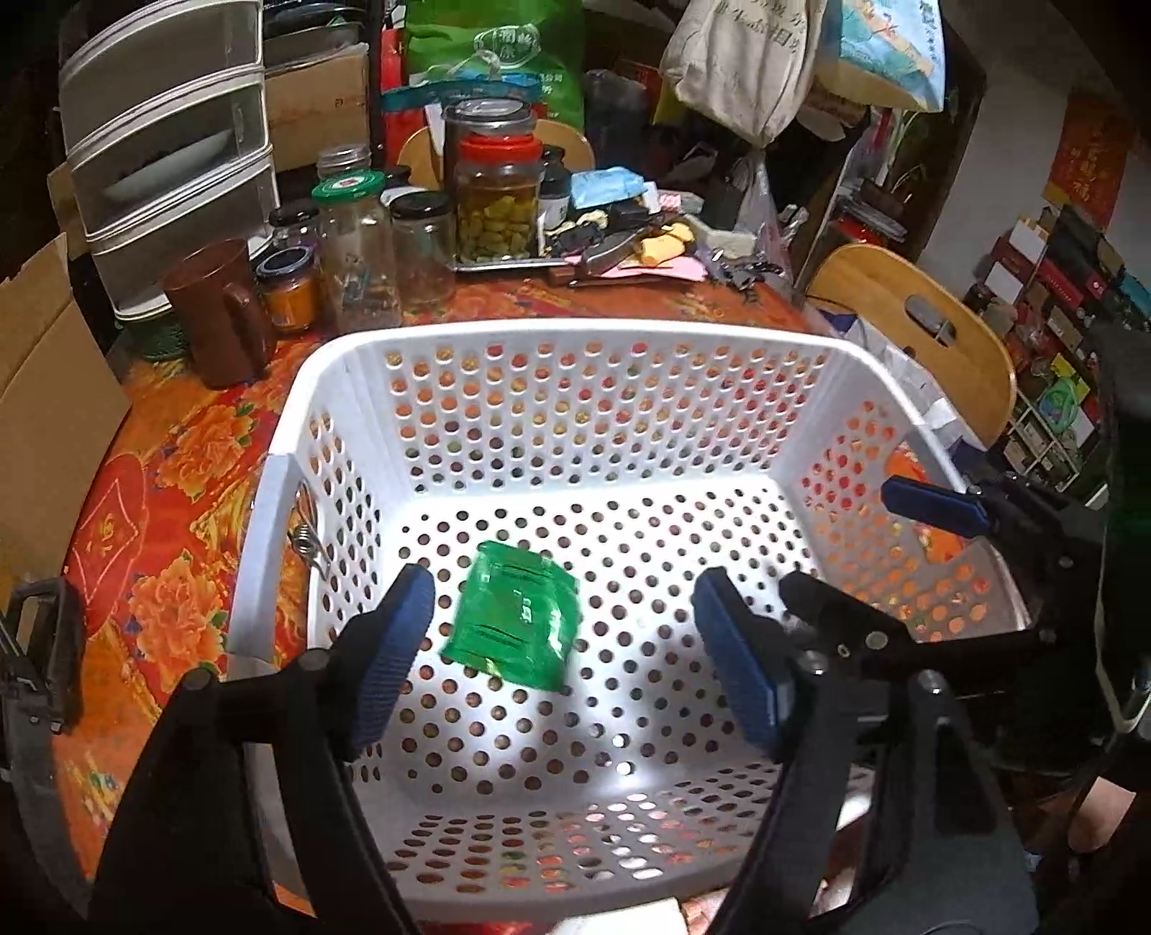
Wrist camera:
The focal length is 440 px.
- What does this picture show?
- A gripper with blue-padded fingers reaches over a white basket holding a small green packet, on a cluttered table with a red and orange floral cover.
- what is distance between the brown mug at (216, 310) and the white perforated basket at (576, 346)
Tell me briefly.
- 29.7 centimetres or so.
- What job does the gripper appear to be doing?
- Probably picking up or dropping off an item.
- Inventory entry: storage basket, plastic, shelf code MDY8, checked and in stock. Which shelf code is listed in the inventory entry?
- The shelf code listed is MDY8.
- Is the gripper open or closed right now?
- It is open.
